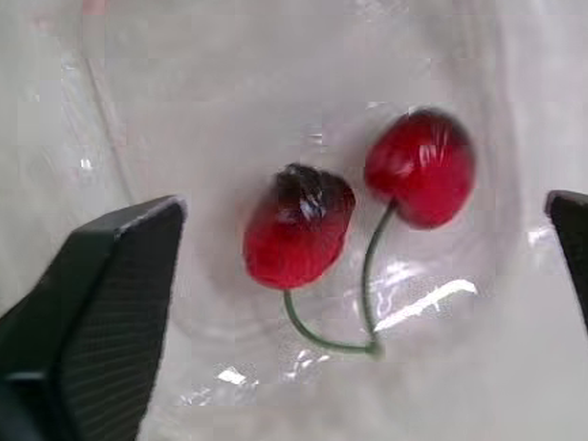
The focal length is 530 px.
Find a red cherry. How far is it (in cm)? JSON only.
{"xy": [420, 167], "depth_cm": 13.7}
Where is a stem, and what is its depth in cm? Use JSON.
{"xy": [371, 349], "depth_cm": 15.6}
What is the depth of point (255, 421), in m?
0.149
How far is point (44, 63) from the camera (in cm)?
11.7
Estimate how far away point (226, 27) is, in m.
0.129
